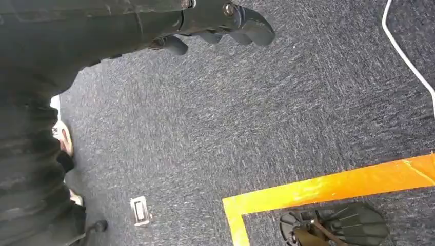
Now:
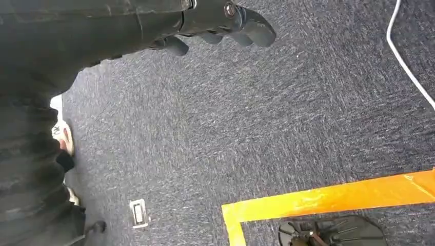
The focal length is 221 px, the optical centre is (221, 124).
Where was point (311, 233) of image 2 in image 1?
[312, 222]
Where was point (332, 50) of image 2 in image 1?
[328, 39]
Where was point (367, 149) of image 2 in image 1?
[366, 137]
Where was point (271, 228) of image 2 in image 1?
[272, 219]
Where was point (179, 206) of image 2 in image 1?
[180, 202]
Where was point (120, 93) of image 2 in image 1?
[118, 91]
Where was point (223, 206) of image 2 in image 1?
[224, 200]
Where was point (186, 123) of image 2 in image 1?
[185, 118]
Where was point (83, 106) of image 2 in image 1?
[81, 106]
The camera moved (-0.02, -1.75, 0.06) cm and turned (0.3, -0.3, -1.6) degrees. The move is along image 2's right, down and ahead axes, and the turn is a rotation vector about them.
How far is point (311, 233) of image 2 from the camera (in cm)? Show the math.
Match in image 1: (312, 222)
Lens distortion: small
With the camera's turn undone = (312, 222) rotated by (-0.3, 0.3, 1.6) degrees = (311, 226)
Shift in y = 226 - 233 = -7 px, too small to triangulate
Depth by eye: about 49.8 cm
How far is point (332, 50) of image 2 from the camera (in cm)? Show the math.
Match in image 1: (328, 39)
Lens distortion: small
With the camera's turn undone = (328, 39) rotated by (-0.3, 0.3, 1.6) degrees = (332, 43)
Shift in y = 43 - 50 = -7 px, too small to triangulate
Depth by eye: about 55.3 cm
